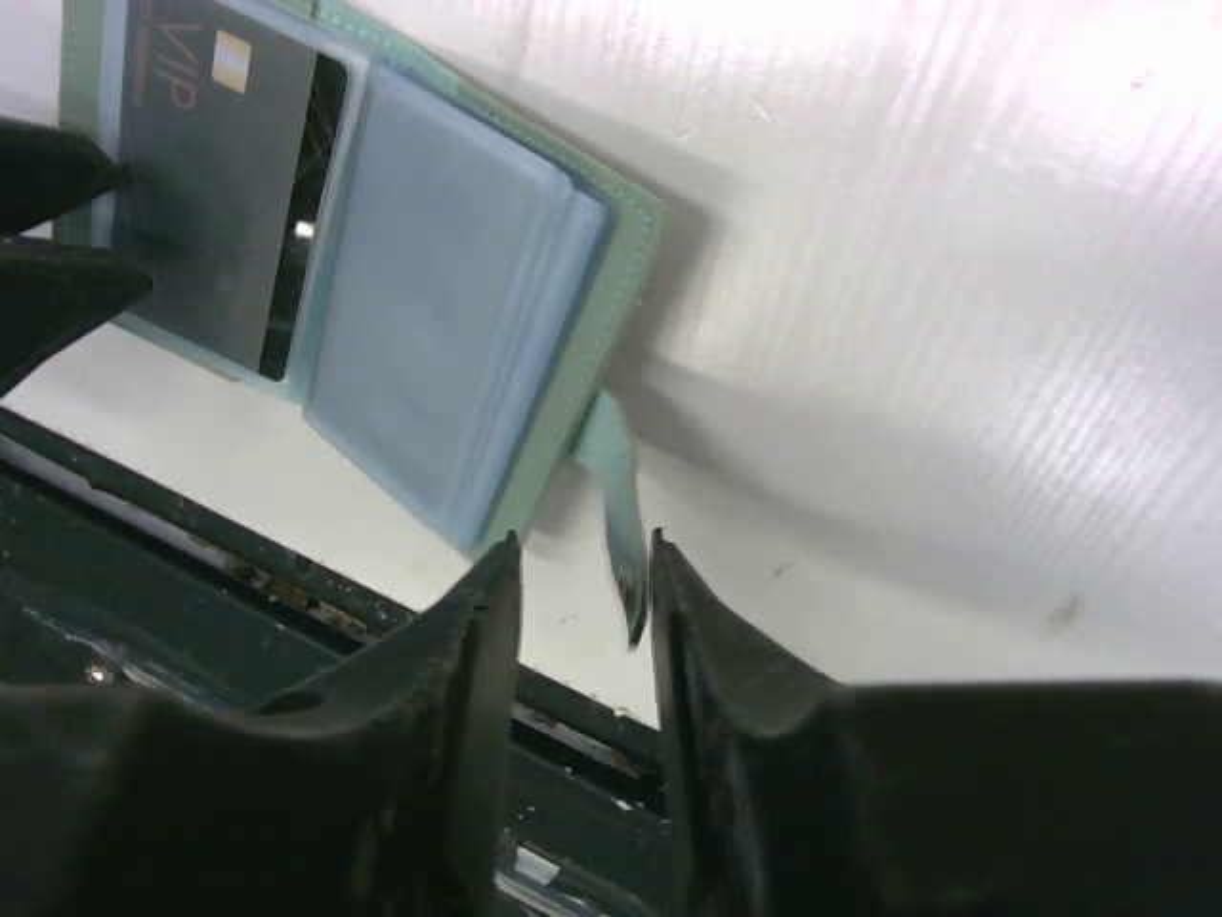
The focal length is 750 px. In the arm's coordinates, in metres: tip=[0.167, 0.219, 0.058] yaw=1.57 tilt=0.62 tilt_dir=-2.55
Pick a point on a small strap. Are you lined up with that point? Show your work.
Small strap: at (604, 447)
Where the gripper would land if lowered straight down: (657, 480)
Gap right in the picture ≈ -0.005 m
Gap up in the picture ≈ 0.015 m
Picture right, in the arm's axes = (cos(yaw), sin(yaw)) = (cos(1.57), sin(1.57)) = (0.001, 1.000)
Picture up, in the arm's axes = (-sin(yaw), cos(yaw)) = (-1.000, 0.001)
Move = gap right × picture right + gap up × picture up = -0.005 × (0.001, 1.000) + 0.015 × (-1.000, 0.001) = (-0.015, -0.005) m
Target = tip + move = (0.167, 0.219) + (-0.015, -0.005) = (0.152, 0.214) m
Distance to move = √((-0.015)² + (-0.005)²) = 0.016 m
Lined up (within 0.02 m)? 0.016 < 0.02, so yes
